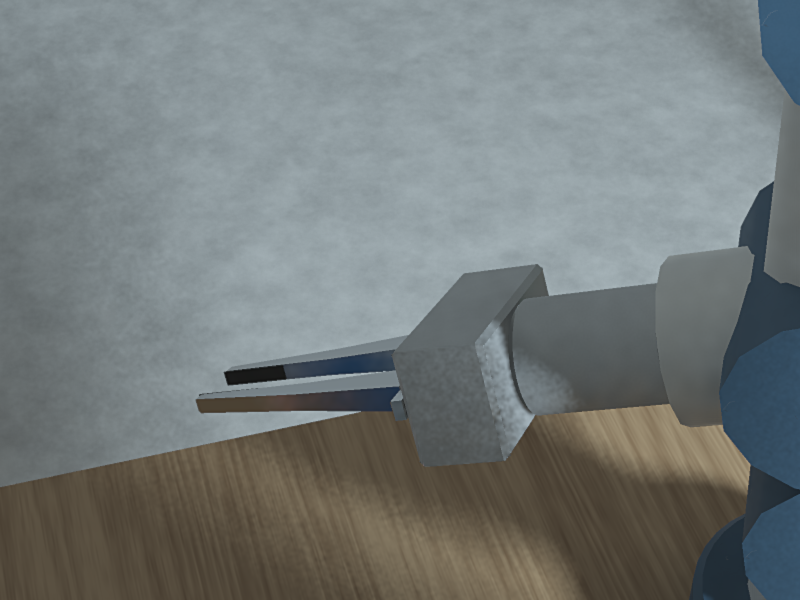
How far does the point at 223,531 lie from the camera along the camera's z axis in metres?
0.861

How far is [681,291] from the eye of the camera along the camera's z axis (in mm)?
665

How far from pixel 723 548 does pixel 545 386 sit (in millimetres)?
170

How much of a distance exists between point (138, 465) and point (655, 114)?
72.83 inches

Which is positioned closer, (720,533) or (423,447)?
(423,447)

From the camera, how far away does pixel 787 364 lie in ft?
2.036

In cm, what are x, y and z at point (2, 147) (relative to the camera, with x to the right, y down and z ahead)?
(-61.6, -23.6, 255.5)

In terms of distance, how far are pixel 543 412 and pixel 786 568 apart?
0.401ft

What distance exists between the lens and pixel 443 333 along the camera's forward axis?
2.287 ft

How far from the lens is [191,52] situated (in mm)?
2745

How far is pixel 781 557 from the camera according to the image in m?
0.698

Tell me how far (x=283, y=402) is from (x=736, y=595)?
0.237 m

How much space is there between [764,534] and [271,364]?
24.6cm

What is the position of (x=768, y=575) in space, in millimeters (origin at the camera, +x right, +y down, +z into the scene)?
(158, 118, 707)

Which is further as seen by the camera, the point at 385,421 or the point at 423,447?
the point at 385,421

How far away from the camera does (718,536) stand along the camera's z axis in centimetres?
81.5

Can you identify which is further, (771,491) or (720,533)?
(720,533)

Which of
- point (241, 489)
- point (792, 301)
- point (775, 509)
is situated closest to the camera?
point (792, 301)

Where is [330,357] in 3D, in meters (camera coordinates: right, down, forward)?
(-0.033, 0.027, 0.778)

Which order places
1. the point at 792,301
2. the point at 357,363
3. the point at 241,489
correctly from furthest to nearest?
1. the point at 241,489
2. the point at 357,363
3. the point at 792,301

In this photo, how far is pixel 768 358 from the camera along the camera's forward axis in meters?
0.621

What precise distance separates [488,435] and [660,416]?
256 millimetres

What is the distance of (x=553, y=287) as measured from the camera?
91.32 inches
